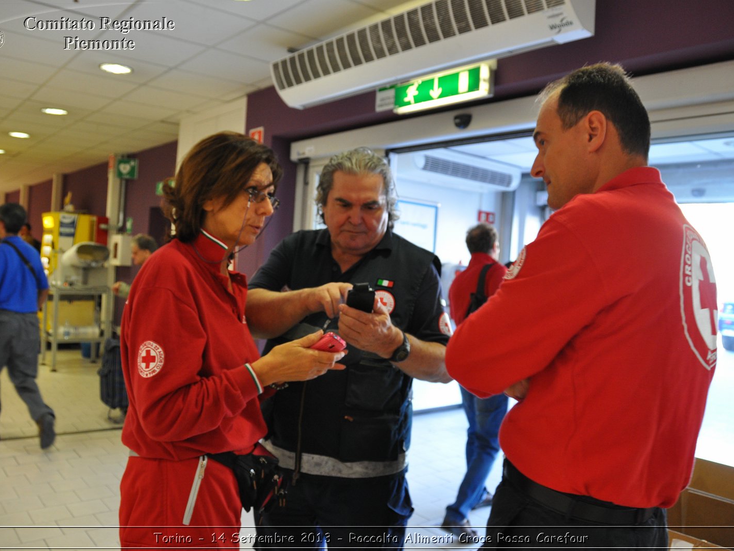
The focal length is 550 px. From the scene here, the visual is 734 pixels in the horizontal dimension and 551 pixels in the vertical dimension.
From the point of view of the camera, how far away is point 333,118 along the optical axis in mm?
4468

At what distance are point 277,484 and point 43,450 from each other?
379 cm

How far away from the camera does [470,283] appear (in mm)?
4013

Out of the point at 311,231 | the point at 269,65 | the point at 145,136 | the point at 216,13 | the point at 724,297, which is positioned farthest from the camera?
the point at 145,136

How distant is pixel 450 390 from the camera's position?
634cm

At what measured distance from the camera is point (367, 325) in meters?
1.40

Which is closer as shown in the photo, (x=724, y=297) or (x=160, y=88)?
(x=724, y=297)

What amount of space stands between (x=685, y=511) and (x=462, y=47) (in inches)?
94.4

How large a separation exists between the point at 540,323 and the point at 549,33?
2.10 m

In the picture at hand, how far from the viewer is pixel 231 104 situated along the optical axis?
577 cm

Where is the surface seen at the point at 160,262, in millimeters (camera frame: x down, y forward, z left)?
(-29, 1229, 457)

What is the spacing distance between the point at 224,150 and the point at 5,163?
805cm

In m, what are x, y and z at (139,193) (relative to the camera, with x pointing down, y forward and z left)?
(-1.34, 9.10, 3.74)

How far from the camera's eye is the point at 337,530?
157cm

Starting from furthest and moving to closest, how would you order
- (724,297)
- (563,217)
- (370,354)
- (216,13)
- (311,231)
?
(216,13)
(724,297)
(311,231)
(370,354)
(563,217)

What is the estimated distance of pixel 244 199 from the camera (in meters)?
1.41

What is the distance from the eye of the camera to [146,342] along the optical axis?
117 centimetres

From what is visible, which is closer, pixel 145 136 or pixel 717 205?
pixel 717 205

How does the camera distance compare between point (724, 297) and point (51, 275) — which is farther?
point (51, 275)

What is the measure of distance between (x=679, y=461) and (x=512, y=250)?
628 centimetres

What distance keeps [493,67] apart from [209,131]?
3.94 meters

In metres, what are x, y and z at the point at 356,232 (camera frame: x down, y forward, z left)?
(-0.13, 1.72, 0.03)

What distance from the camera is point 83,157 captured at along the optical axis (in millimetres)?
9482
